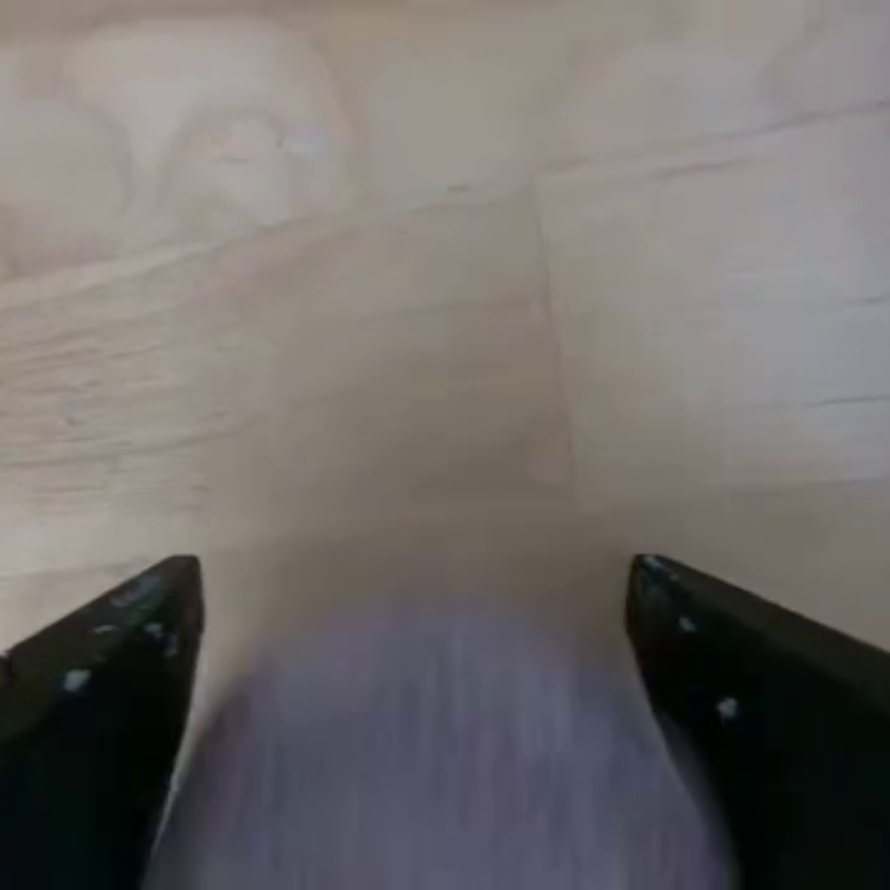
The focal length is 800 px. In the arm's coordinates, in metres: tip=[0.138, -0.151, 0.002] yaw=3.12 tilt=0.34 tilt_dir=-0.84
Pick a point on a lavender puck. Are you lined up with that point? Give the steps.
Lavender puck: at (441, 757)
Going straight down, the gripper lands at: (416, 572)
Offset right in the image ≈ 0.005 m
Offset up in the image ≈ -0.027 m
Image right, in the arm's axes = (cos(yaw), sin(yaw)) = (cos(3.12), sin(3.12)) = (-1.000, 0.022)
Image up, in the arm's axes = (-sin(yaw), cos(yaw)) = (-0.022, -1.000)
Move = offset right · image right + offset up · image up = 0.005 · (-1.000, 0.022) + (-0.027) · (-0.022, -1.000) = (-0.004, 0.027) m
Target = tip + move = (0.138, -0.151) + (-0.004, 0.027) = (0.134, -0.124) m
Distance to move = √((-0.004)² + 0.027²) = 0.027 m
Lined up (within 0.02 m)? 0.027 ≥ 0.02, so no
